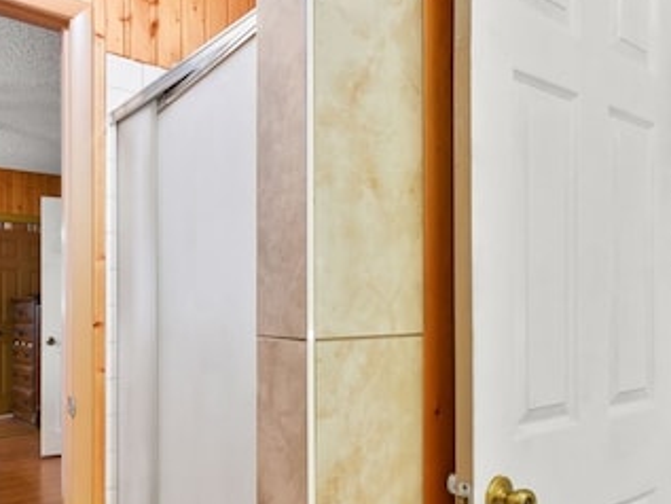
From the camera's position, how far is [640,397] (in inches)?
48.9

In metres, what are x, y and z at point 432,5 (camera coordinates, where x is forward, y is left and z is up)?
(1.07, -0.17, 0.41)

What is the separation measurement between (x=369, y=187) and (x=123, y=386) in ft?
4.41

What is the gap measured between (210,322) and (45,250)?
434 centimetres

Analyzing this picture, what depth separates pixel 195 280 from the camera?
1.52 meters

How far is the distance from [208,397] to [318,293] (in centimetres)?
69

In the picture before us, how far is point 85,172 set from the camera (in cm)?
199

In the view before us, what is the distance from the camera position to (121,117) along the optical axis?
77.9 inches

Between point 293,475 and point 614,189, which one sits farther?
point 614,189

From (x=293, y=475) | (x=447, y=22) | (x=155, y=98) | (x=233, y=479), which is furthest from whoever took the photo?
(x=155, y=98)

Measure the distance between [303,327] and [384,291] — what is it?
155 mm

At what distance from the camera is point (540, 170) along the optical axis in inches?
41.4

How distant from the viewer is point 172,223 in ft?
5.43

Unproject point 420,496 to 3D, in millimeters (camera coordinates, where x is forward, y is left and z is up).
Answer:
(978, -140, -401)

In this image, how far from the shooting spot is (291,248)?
2.95 ft

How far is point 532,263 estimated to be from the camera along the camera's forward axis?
3.34ft

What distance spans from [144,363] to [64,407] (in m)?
0.42

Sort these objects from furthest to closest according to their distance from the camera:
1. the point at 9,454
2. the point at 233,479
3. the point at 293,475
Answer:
the point at 9,454 > the point at 233,479 > the point at 293,475

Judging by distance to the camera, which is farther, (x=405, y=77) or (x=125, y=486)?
(x=125, y=486)

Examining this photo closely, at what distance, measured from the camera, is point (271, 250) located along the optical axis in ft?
3.10

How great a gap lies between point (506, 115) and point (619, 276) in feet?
1.45

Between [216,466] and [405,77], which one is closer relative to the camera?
[405,77]

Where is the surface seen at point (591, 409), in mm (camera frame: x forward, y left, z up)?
(1113, -480, -296)
